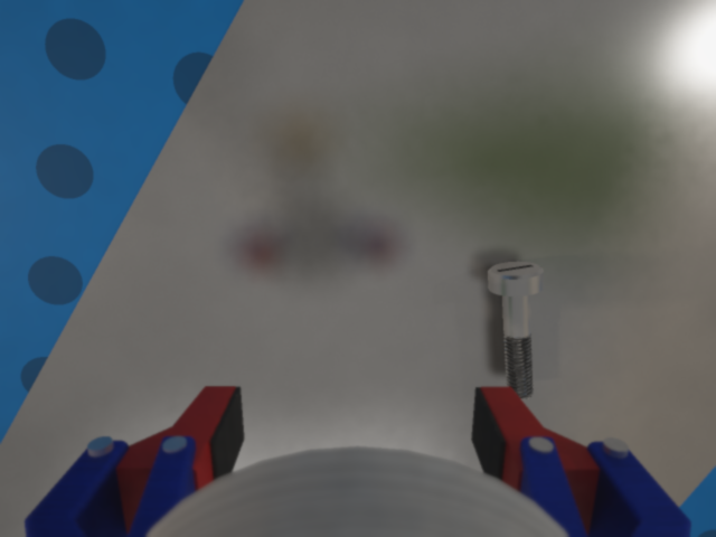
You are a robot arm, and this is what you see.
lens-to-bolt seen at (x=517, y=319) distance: 20.2 cm
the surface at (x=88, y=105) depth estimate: 17.8 cm
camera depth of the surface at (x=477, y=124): 19.5 cm
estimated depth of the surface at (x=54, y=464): 21.4 cm
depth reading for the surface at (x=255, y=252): 19.9 cm
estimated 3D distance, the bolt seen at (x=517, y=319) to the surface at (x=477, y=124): 8.4 cm
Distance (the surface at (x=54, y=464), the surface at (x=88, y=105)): 15.9 cm
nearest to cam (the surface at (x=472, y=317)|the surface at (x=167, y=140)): The surface at (x=167, y=140)
